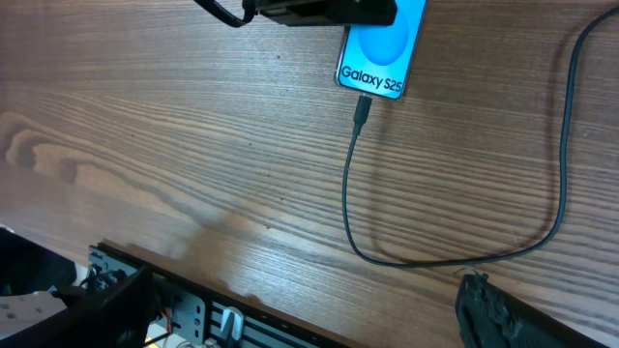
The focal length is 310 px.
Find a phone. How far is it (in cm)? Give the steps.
Position in the image: (377, 46)
Edges: (344, 33), (413, 51)
Span in pixels = √((413 - 344)² + (51 - 33)²) = 71 px
Actual span ≈ 6.3 cm
Depth = focal length × actual span / span in pixels = 310 × 6.3 / 71 = 27.5 cm
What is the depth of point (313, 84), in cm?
32.6
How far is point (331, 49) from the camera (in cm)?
31.4
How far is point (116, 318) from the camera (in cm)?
7.6
